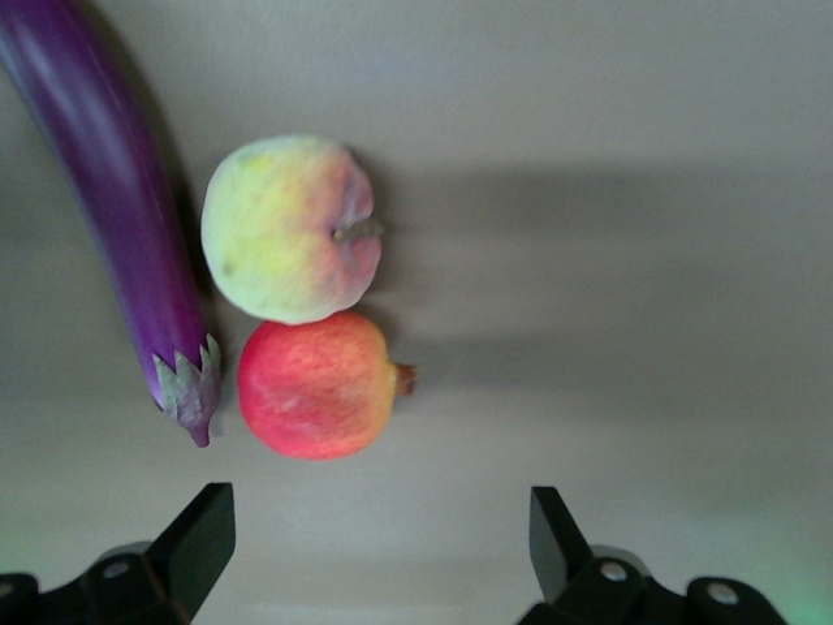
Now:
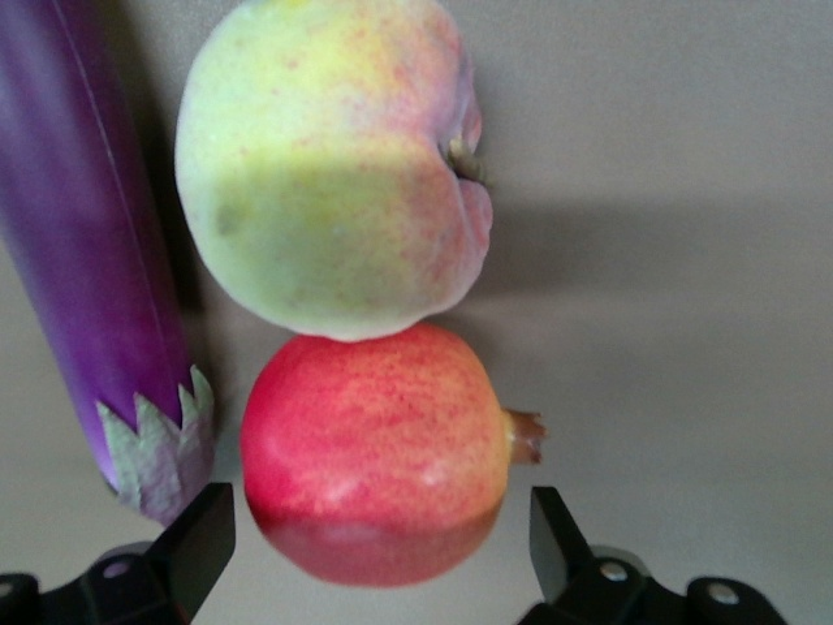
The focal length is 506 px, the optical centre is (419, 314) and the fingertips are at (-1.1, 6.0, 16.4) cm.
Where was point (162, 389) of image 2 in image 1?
[189, 348]
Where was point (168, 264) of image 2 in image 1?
[193, 275]
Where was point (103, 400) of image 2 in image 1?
[156, 353]
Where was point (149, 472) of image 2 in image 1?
[182, 396]
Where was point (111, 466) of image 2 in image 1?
[160, 393]
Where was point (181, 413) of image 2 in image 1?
[201, 362]
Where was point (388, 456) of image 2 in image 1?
[313, 384]
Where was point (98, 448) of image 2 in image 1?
[152, 382]
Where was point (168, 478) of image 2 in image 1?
[193, 401]
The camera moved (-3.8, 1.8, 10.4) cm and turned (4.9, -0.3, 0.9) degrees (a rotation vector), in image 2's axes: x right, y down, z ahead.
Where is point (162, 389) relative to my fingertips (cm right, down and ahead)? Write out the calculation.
Same point in image 1: (189, 348)
Lens distortion: small
Without the rotation = (189, 348) rotated by (-4.9, 0.3, -0.9) degrees = (191, 395)
Disparity in x = 191 - 162 = 29 px
Pixels from centre = 191 - 419 = -228 px
Depth = (focal length * move right - pixels from centre * move ahead) / disparity = (506 * (-3.8) - (-228) * 10.4) / 29 = (-1922.8 - (-2371.2)) / 29 = 448.4 / 29 = 15.5 cm
Right of the camera = (x - centre x) * depth / focal length = (162 - 419) * 15.5 / 506 = -7.9 cm
Down from the camera = (y - centre y) * depth / focal length = (389 - 314) * 15.5 / 506 = 2.3 cm
Offset = (right, down, depth) - fingertips = (-7.9, 2.3, 15.5) - (-1.1, 6.0, 16.4) = (-6.8, -3.7, -0.9) cm
If I closed now, would that point be between the fingertips? no
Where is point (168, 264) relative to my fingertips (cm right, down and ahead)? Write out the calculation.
Same point in image 1: (193, 275)
Lens distortion: small
Without the rotation = (193, 275) rotated by (-4.9, 0.3, -0.9) degrees = (197, 322)
Disparity in y = 322 - 264 = 58 px
Pixels from centre = 322 - 314 = 8 px
Depth = (focal length * move down - pixels from centre * move ahead) / disparity = (506 * 1.8 - 8 * 10.4) / 58 = (910.8 - 83.2) / 58 = 827.6 / 58 = 14.3 cm
Right of the camera = (x - centre x) * depth / focal length = (168 - 419) * 14.3 / 506 = -7.1 cm
Down from the camera = (y - centre y) * depth / focal length = (264 - 314) * 14.3 / 506 = -1.4 cm
Offset = (right, down, depth) - fingertips = (-7.1, -1.4, 14.3) - (-1.1, 6.0, 16.4) = (-6.0, -7.4, -2.1) cm
If I closed now, would that point be between the fingertips? no
